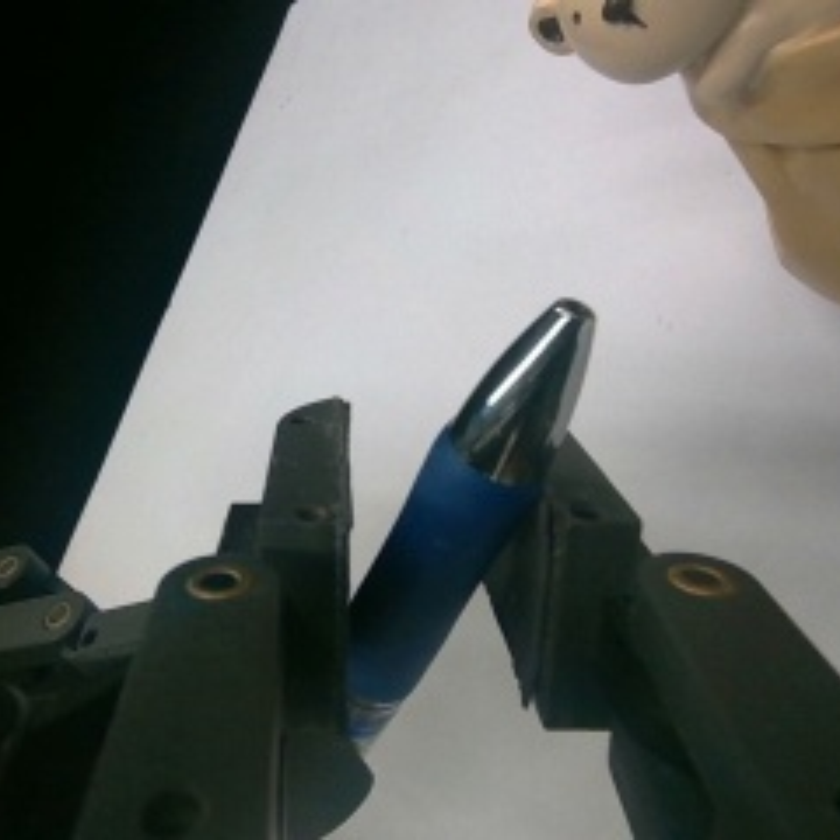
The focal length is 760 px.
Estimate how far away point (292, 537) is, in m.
0.077
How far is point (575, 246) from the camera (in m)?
0.228
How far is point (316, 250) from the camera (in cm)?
36.8
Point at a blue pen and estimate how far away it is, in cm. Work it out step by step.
Pixel: (477, 484)
Edge pixels: (415, 489), (502, 547)
Span in pixels = sqrt((502 - 415)**2 + (547 - 489)**2) = 105 px
Real span ~ 1.1 cm
Depth = focal length * real span / span in pixels = 760 * 1.1 / 105 = 8.0 cm
